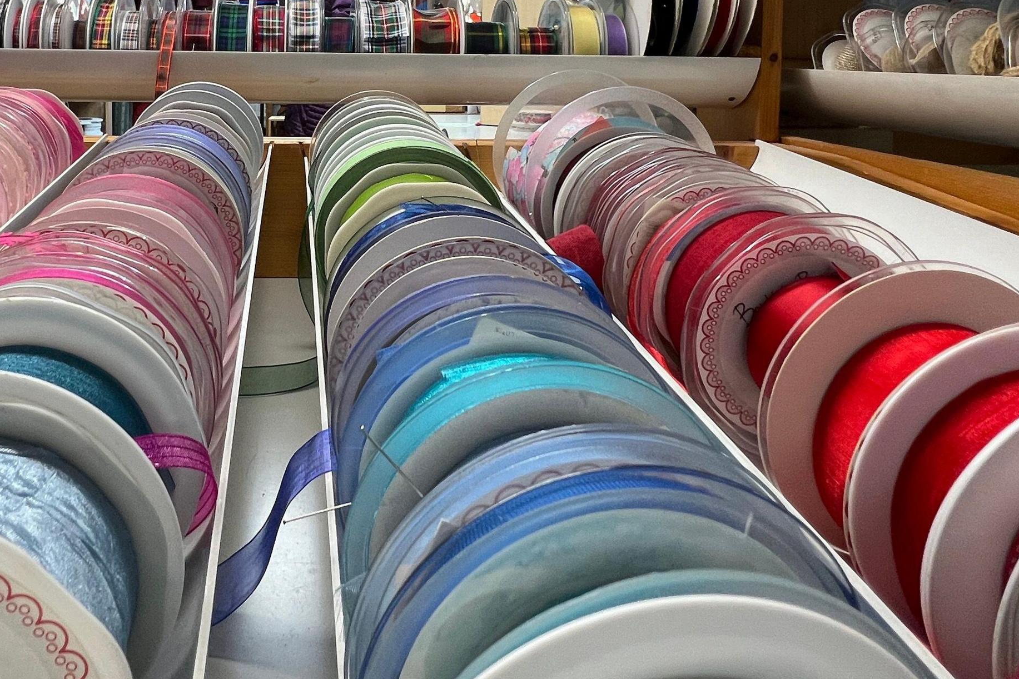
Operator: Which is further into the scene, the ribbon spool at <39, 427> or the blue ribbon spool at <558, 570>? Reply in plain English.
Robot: Checking the ribbon spool at <39, 427> against the blue ribbon spool at <558, 570>, the farther from the camera turns out to be the ribbon spool.
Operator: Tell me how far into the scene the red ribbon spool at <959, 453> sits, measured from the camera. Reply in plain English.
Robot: Relative to the camera, the red ribbon spool at <959, 453> sits at a depth of 51.7cm.
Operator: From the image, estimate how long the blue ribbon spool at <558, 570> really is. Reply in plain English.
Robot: Along its longest axis, the blue ribbon spool at <558, 570> measures 11.9cm.
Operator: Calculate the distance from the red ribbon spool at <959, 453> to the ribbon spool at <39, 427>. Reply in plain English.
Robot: Taking depth into account, the red ribbon spool at <959, 453> and the ribbon spool at <39, 427> are 33.8cm apart.
